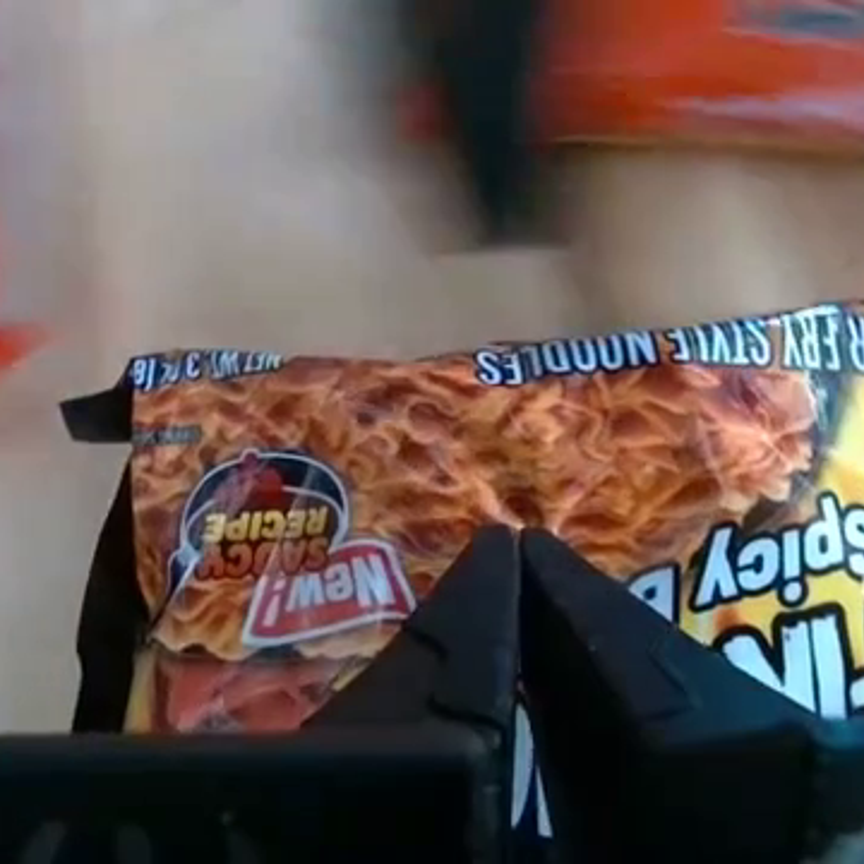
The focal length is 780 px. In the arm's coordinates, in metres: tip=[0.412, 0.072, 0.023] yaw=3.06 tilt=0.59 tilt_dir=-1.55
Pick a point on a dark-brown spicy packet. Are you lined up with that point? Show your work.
Dark-brown spicy packet: pixel (507, 512)
Going straight down, the gripper lands at: (521, 577)
Offset right in the picture ≈ -0.003 m
Offset up in the picture ≈ 0.008 m
Picture right, in the arm's axes = (cos(yaw), sin(yaw)) = (cos(3.06), sin(3.06)) = (-0.997, 0.082)
Picture up, in the arm's axes = (-sin(yaw), cos(yaw)) = (-0.082, -0.997)
Move = offset right × picture right + offset up × picture up = -0.003 × (-0.997, 0.082) + 0.008 × (-0.082, -0.997) = (0.002, -0.008) m
Target = tip + move = (0.412, 0.072) + (0.002, -0.008) = (0.414, 0.064) m
Length of the move = √(0.002² + (-0.008)²) = 0.008 m
Lined up (within 0.02 m)? 0.008 < 0.02, so yes
